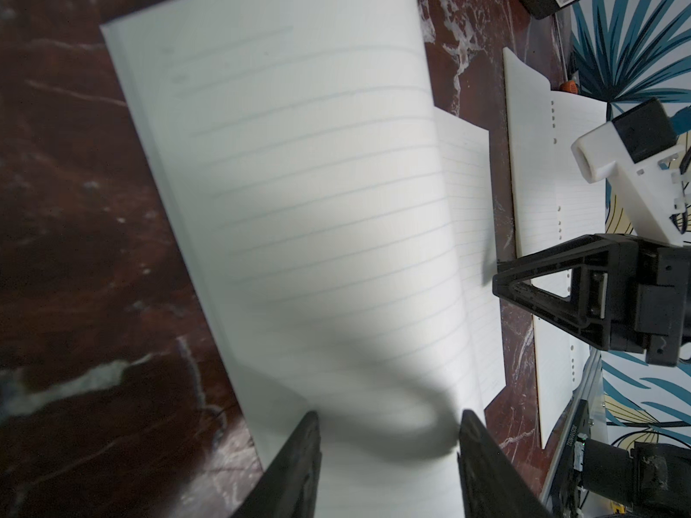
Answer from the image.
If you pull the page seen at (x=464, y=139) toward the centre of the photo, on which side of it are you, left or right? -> left
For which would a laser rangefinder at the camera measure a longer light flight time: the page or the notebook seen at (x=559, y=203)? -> the notebook
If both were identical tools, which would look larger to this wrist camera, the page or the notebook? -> the page
